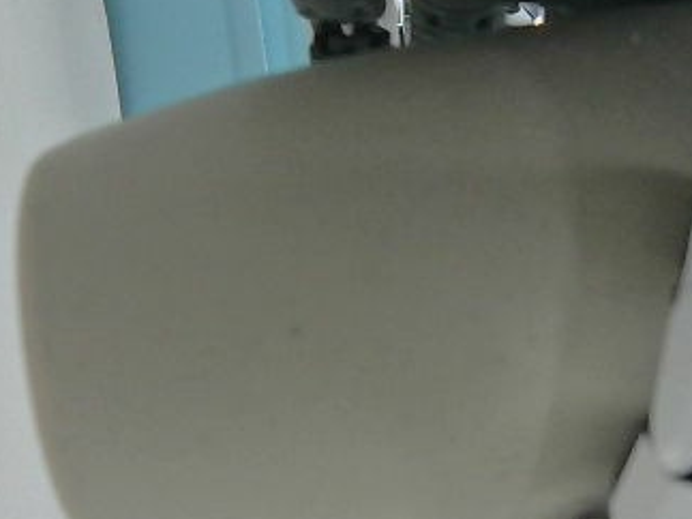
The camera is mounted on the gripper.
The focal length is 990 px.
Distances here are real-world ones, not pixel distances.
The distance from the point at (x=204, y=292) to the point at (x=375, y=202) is 2.9 cm.
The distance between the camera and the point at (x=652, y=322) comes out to 13.9 cm.
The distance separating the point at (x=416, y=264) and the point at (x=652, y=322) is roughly 3.5 cm.
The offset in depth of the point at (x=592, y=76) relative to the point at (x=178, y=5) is -43.7 cm.
